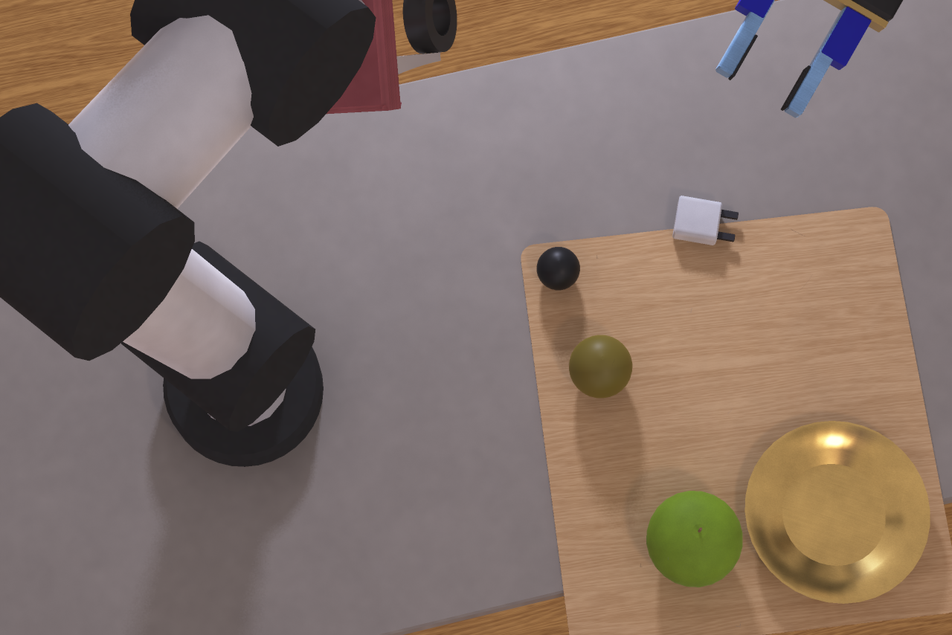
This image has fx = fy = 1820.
Prompt: Please report the distance between the lens and the charger at pixel 700,221. (Unit: meters)
Response: In camera coordinates, the charger at pixel 700,221 has a depth of 1.68 m.

Prompt: Please give distance of the charger at pixel 700,221 from the ball at pixel 558,268. (Unit: meters)
Response: The 3D distance between the charger at pixel 700,221 and the ball at pixel 558,268 comes to 0.14 m.

Prompt: What depth does the camera see the spot at pixel 392,358 at (meters)?
Response: From where the picture was taken, the spot at pixel 392,358 is about 1.66 m away.

Prompt: What depth would a depth sensor at the camera report for the ball at pixel 558,268 (meters)?
Response: The ball at pixel 558,268 sits 1.64 m from the camera.

Prompt: Judge whether the spot at pixel 333,572 lies more than 0.82 m away from the camera. Yes or no?
Response: Yes

Prompt: How far into the scene is the spot at pixel 700,587, counting from the camera (meters)?
Response: Looking through the camera, the spot at pixel 700,587 is about 1.57 m away.

Prompt: In three-dimensional space, how far apart are the spot at pixel 700,587 and the spot at pixel 2,489 (meters)?
Response: The vector from the spot at pixel 700,587 to the spot at pixel 2,489 has a length of 0.62 m.

Prompt: What's the distance to the spot at pixel 604,343 from the camera position (meters)?
Response: The camera sees the spot at pixel 604,343 at a depth of 1.61 m.

